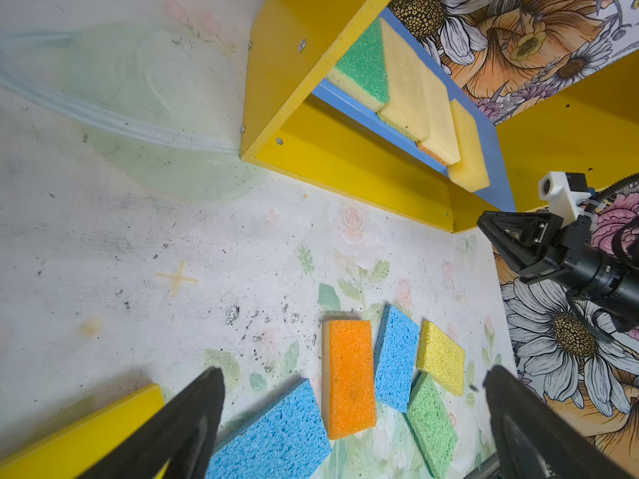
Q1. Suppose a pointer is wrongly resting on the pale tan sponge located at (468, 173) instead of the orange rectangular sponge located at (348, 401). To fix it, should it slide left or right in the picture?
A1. left

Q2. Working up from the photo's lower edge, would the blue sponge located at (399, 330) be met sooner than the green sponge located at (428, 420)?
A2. no

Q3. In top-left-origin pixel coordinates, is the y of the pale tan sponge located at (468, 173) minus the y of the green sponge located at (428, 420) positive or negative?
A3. negative

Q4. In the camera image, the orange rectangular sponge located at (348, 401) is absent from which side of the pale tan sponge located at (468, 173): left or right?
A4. right

